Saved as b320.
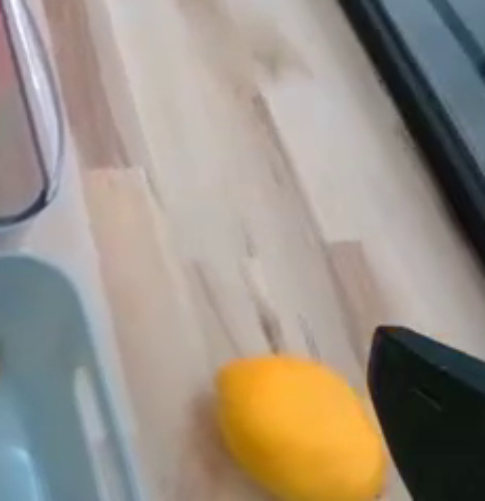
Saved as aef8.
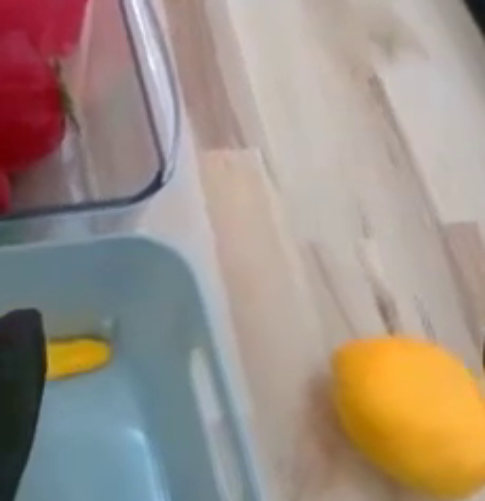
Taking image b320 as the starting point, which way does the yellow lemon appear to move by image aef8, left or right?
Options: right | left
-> right
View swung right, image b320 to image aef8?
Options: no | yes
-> no
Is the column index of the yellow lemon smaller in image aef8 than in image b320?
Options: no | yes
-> no
